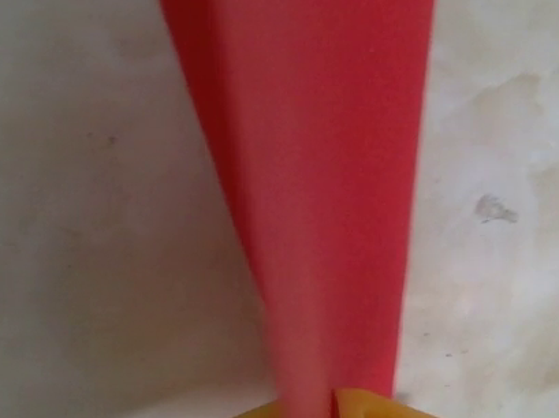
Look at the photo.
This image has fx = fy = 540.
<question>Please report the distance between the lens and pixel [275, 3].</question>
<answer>Around 3.5 in</answer>
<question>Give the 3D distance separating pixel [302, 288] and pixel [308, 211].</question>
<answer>Around 0.6 in</answer>
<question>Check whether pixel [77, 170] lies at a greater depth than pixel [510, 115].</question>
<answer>Nope</answer>
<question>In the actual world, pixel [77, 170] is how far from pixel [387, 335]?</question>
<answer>Around 2.9 in</answer>
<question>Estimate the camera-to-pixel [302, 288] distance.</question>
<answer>Around 4.2 in</answer>
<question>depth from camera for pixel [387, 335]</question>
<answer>Around 4.6 in</answer>
